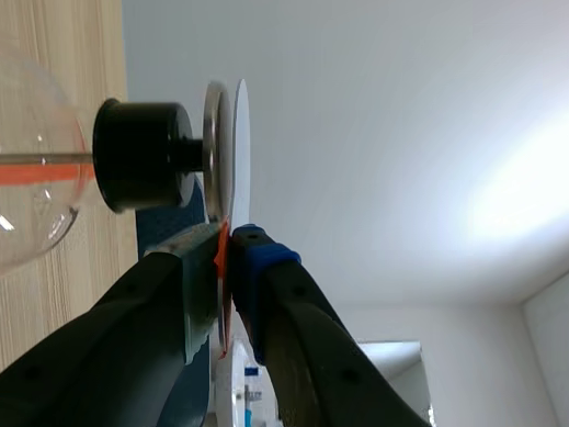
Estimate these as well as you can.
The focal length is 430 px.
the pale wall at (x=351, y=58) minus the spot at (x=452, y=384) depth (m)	-1.44
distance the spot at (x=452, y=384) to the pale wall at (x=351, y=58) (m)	2.28
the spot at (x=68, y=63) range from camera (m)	0.37
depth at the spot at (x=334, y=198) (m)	1.88
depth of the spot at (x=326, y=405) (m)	0.06
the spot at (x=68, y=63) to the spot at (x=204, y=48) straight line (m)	0.91
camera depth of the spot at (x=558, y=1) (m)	1.15
